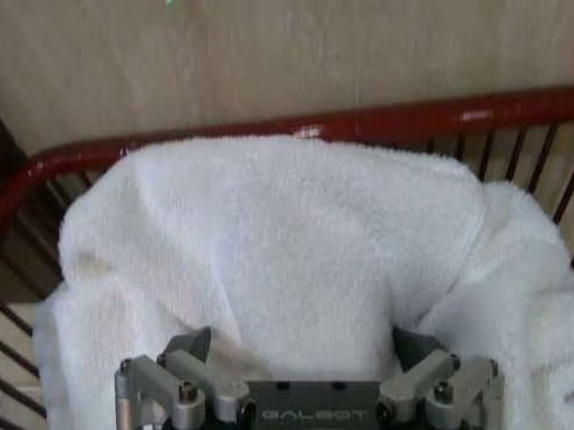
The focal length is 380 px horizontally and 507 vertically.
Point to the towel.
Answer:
[291,244]

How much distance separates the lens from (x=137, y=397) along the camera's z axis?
5.58 inches

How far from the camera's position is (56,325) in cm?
21.1

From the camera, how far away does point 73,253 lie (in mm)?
217

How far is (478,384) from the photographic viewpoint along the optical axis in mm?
137
